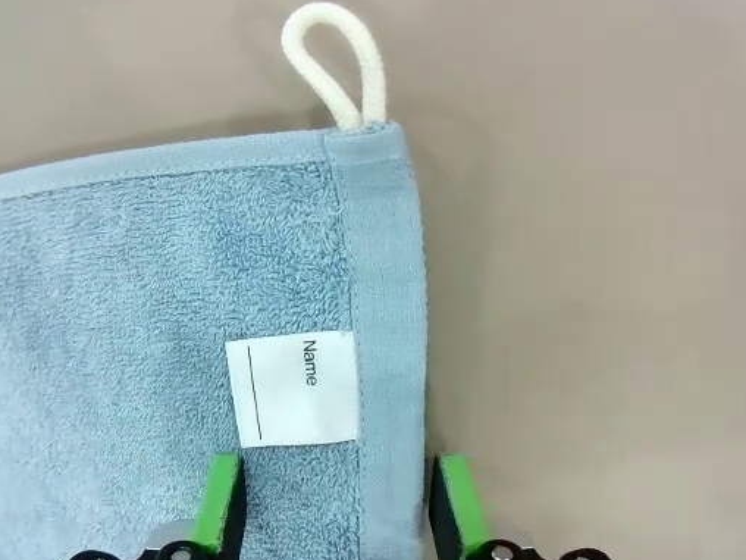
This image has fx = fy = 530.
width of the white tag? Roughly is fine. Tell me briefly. Looks like 3 centimeters.
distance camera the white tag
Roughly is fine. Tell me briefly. Roughly 14 centimeters.
